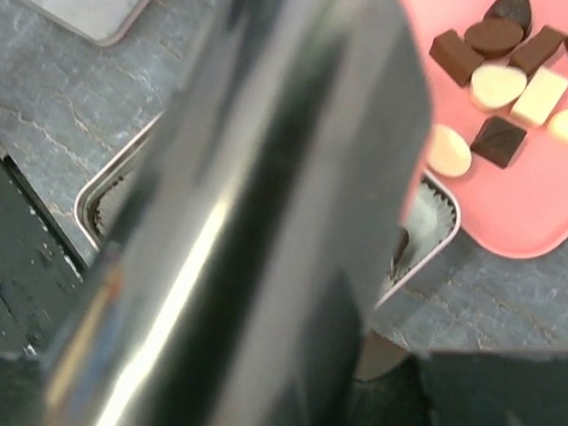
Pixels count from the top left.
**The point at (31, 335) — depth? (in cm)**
Approximately 34.8 centimeters.

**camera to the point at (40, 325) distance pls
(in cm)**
Depth: 34.9 centimeters.

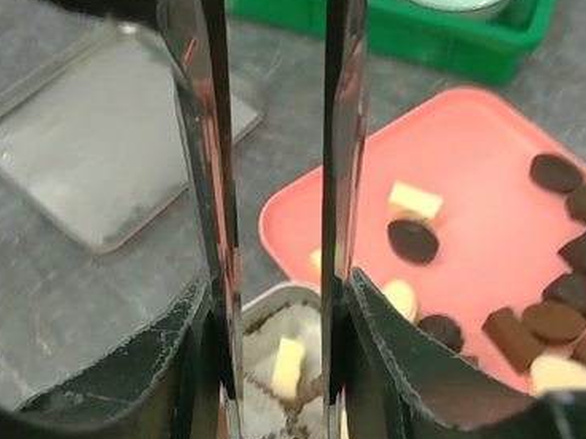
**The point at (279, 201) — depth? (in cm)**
Approximately 44.2 centimeters.

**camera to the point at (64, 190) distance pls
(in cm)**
Depth: 46.6 centimeters.

